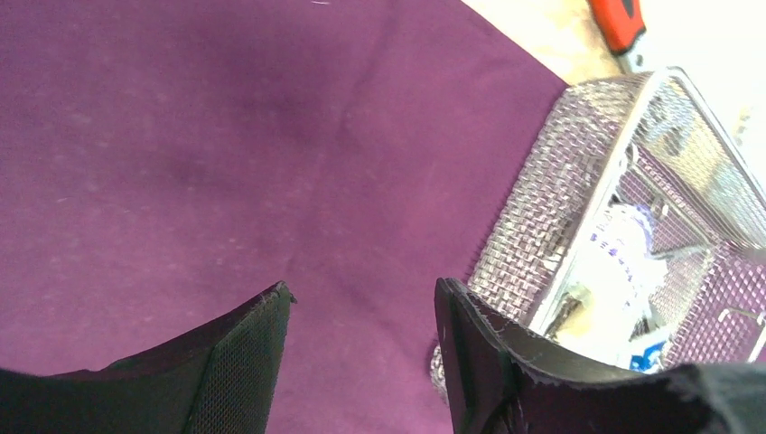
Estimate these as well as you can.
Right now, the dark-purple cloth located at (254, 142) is 0.09 m from the gripper tips.
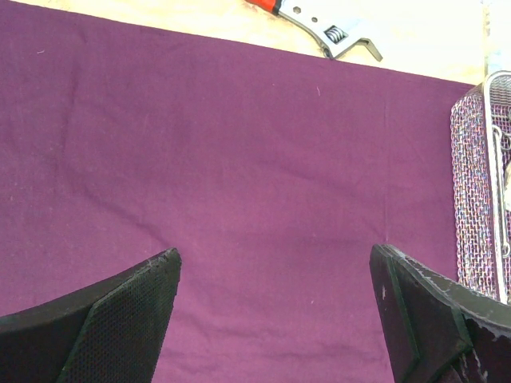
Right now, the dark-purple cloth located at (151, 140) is 0.22 m from the gripper tips.
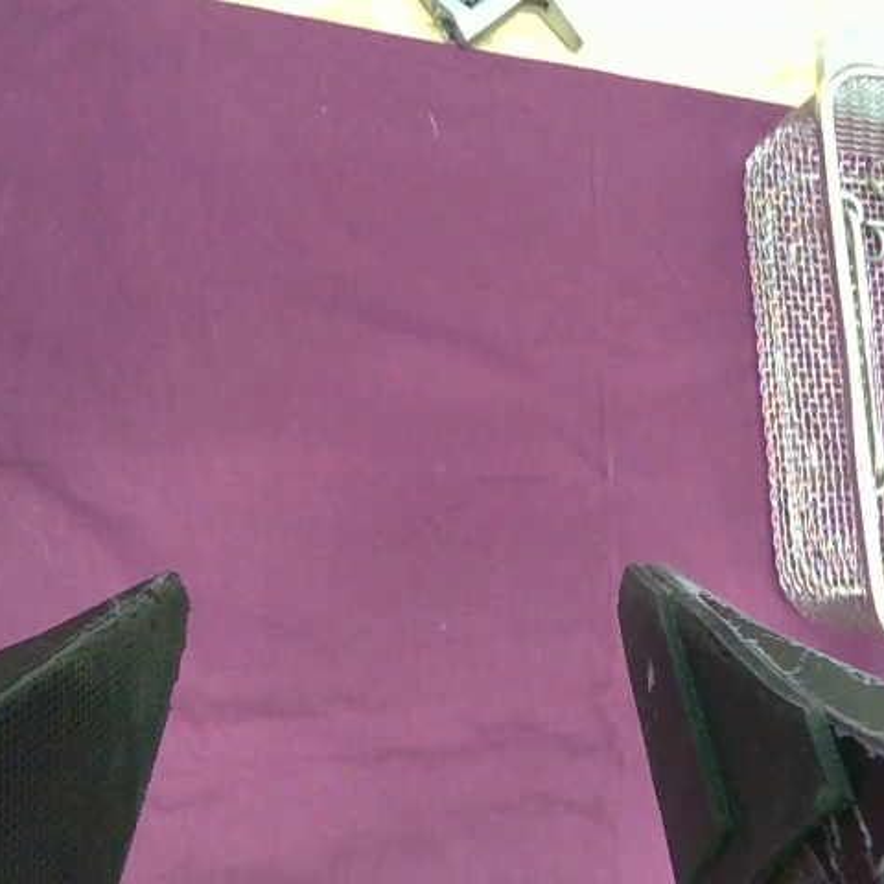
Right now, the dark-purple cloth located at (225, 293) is 0.20 m from the gripper tips.
